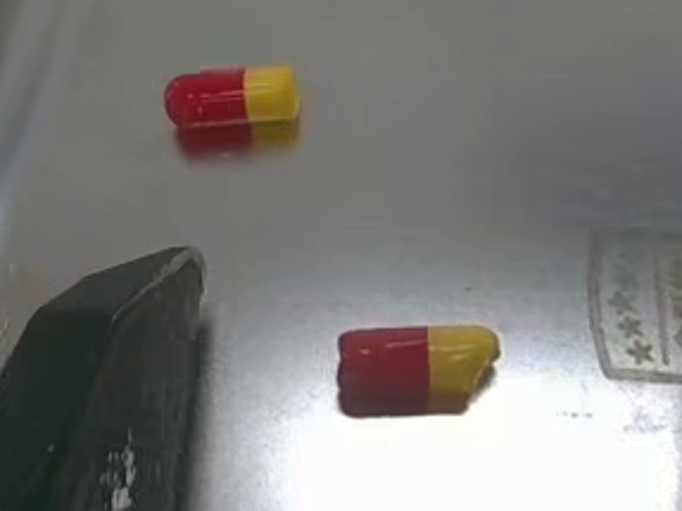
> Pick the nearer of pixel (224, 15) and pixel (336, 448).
pixel (336, 448)
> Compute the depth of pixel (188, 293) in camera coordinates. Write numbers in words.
four inches
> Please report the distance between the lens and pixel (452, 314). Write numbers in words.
four inches
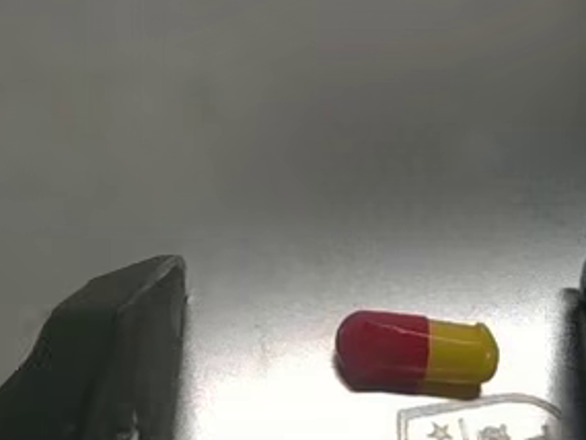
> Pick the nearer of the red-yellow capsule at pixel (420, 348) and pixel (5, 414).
pixel (5, 414)
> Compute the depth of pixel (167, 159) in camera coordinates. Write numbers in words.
five inches
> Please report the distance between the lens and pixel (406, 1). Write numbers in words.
five inches
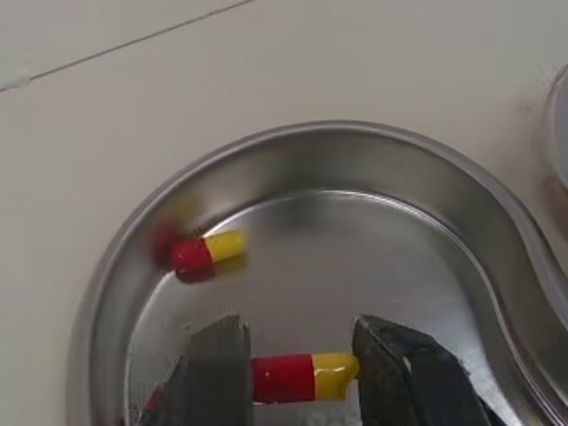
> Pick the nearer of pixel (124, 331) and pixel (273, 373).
pixel (273, 373)
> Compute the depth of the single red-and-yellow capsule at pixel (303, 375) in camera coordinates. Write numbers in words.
four inches
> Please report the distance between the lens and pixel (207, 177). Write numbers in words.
seven inches
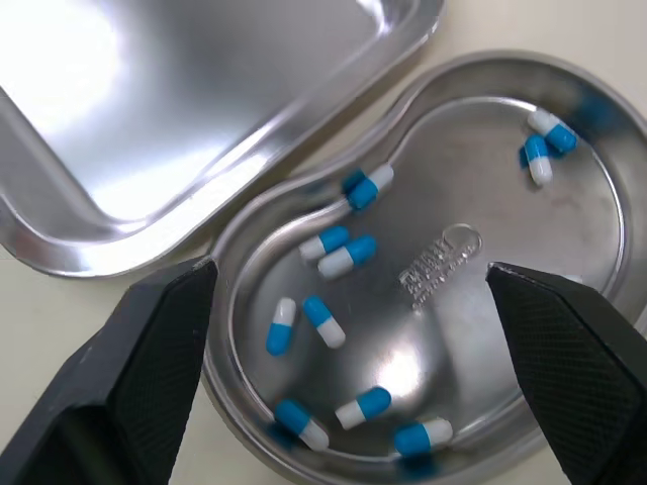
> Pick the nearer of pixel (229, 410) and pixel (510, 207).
pixel (229, 410)
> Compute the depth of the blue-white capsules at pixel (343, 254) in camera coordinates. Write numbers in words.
six inches
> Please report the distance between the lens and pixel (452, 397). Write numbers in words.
five inches
